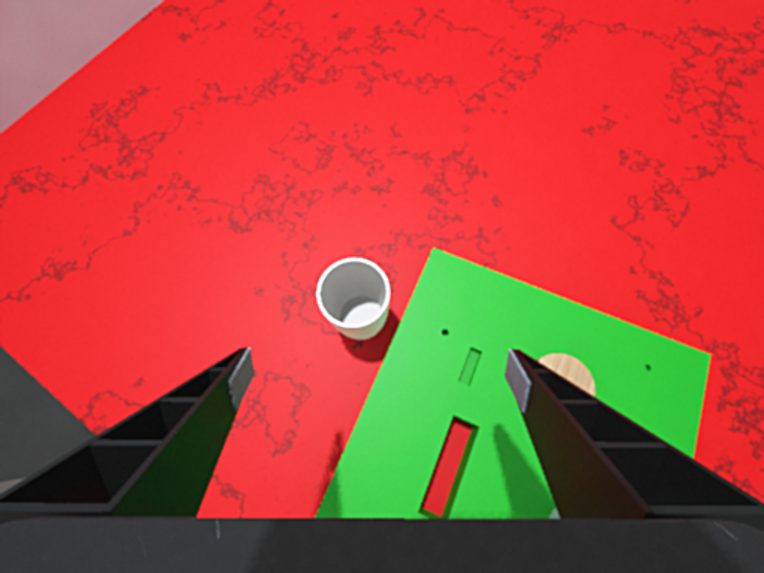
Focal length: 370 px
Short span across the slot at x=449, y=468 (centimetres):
1.9
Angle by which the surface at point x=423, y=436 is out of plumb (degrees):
90
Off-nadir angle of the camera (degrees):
19
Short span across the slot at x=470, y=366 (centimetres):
0.9
